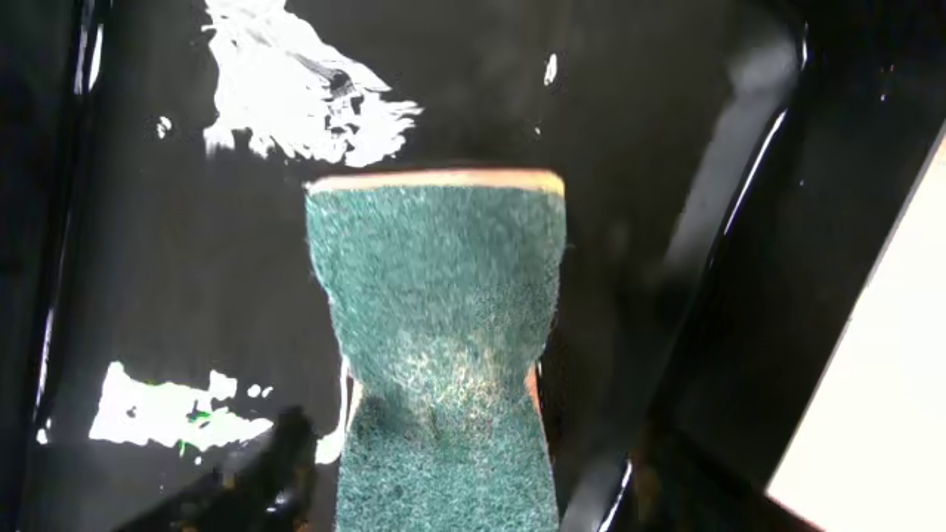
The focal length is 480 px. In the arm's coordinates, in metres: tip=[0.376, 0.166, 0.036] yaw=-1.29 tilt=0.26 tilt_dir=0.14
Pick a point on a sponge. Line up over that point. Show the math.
Sponge: pixel (435, 296)
Spot straight below the gripper: (467, 406)
Error right in the picture ≈ -0.007 m
Error up in the picture ≈ 0.026 m
Picture right, in the arm's axes = (cos(yaw), sin(yaw)) = (cos(-1.29), sin(-1.29)) = (0.277, -0.961)
Picture up, in the arm's axes = (-sin(yaw), cos(yaw)) = (0.961, 0.277)
Move = error right × picture right + error up × picture up = -0.007 × (0.277, -0.961) + 0.026 × (0.961, 0.277) = (0.023, 0.014) m
Goal = tip + move = (0.376, 0.166) + (0.023, 0.014) = (0.399, 0.180) m
Length of the move = √(0.023² + 0.014²) = 0.027 m
Lined up before the move (within 0.02 m)? 0.027 ≥ 0.02, so no
